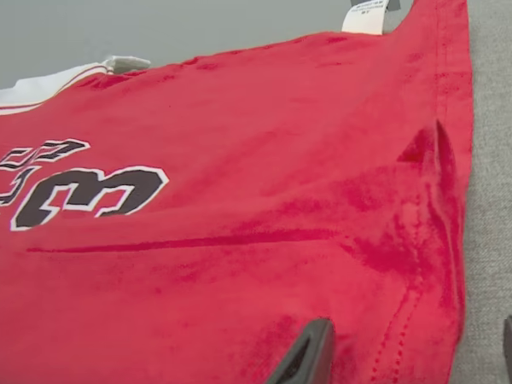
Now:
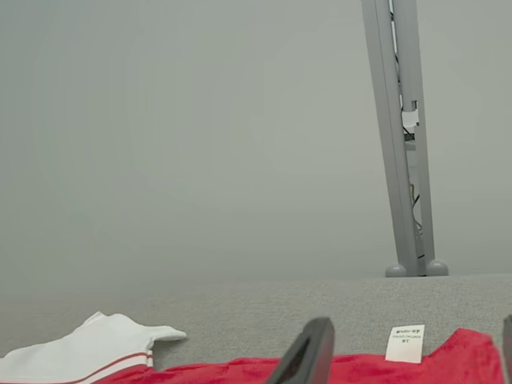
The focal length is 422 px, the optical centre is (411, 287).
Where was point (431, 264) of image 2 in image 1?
hidden
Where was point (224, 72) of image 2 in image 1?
out of view
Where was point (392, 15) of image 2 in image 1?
out of view
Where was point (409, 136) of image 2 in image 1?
out of view
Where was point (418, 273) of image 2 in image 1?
hidden
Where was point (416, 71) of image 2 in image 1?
out of view
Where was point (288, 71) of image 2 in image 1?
out of view
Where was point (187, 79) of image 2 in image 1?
out of view
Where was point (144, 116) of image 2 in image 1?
out of view
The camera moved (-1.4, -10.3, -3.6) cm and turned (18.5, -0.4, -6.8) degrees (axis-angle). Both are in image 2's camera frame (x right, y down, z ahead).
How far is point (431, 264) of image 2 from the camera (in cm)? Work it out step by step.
Same point in image 1: hidden, so can't triangulate
Estimated depth: about 74.4 cm
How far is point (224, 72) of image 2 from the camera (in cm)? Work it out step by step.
Same point in image 1: out of view, so can't triangulate
Estimated depth: about 63.1 cm
